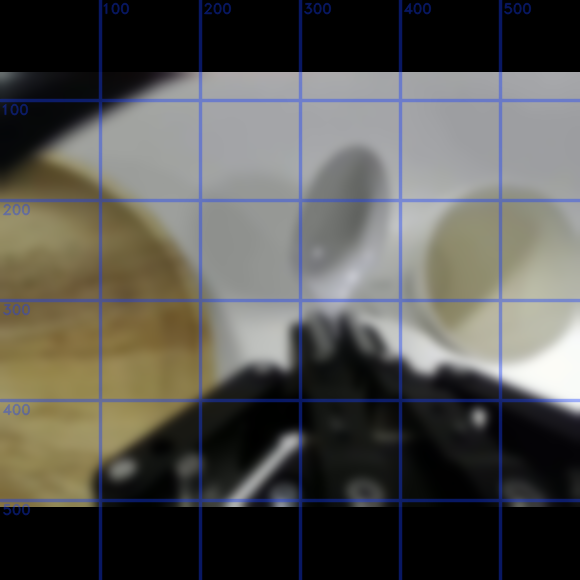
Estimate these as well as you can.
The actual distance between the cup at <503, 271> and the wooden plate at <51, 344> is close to 10.5 in.
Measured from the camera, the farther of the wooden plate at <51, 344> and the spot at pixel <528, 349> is the wooden plate at <51, 344>.
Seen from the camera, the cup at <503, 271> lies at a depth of 9.7 in.
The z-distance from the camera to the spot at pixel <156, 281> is 9.5 in.
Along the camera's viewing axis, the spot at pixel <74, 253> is 9.3 in out.
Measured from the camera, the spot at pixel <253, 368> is 4.8 in away.
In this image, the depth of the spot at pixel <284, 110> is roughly 10.6 in.
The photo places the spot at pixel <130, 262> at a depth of 9.5 in.
